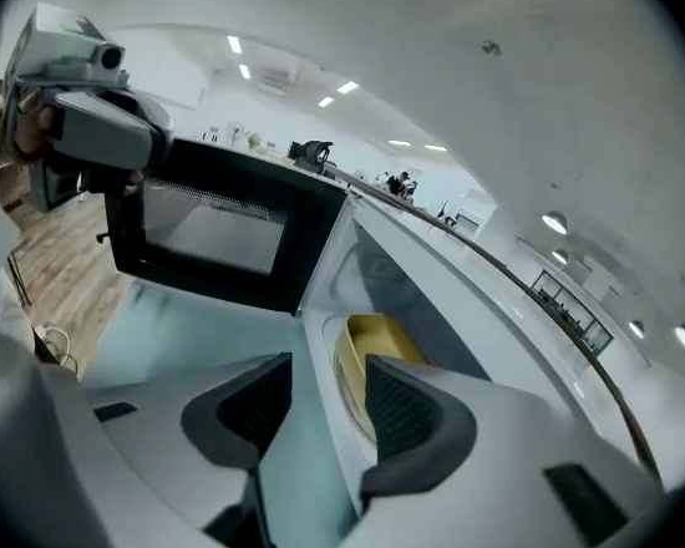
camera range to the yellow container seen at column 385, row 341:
31.5 cm
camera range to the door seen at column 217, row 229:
23.4 cm
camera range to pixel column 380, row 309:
40.3 cm
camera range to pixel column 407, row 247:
14.1 cm
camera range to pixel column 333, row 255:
27.1 cm
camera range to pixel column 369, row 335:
31.3 cm
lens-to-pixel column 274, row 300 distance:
31.7 cm
